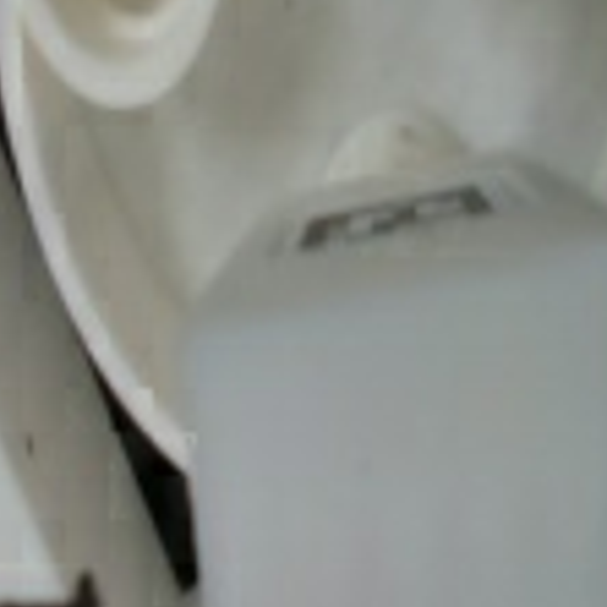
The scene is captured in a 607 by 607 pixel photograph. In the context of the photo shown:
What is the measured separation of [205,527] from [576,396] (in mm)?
30

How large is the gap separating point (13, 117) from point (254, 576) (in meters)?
0.078

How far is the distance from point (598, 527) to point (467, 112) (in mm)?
84

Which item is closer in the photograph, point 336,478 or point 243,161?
point 336,478

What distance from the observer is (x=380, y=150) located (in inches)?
5.75

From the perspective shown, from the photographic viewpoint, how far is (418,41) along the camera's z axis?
14.5cm

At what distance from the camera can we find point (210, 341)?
0.067 metres

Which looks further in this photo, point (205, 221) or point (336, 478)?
point (205, 221)

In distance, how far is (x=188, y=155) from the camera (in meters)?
0.153

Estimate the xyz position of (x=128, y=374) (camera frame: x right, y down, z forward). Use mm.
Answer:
(-28, 6, 138)

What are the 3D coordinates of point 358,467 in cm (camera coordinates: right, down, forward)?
(0.4, 0.7, 6.8)

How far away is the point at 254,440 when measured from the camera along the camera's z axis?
6.8 cm

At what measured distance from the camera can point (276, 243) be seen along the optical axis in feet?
0.294

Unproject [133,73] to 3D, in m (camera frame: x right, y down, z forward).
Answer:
(-0.025, -0.019, 0.130)

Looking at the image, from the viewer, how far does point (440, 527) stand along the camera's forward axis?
0.226 feet

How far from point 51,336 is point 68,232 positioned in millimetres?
33

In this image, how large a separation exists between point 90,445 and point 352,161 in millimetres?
60

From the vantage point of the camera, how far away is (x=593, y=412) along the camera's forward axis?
0.066 m

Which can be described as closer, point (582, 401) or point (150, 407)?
point (582, 401)

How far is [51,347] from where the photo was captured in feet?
0.538
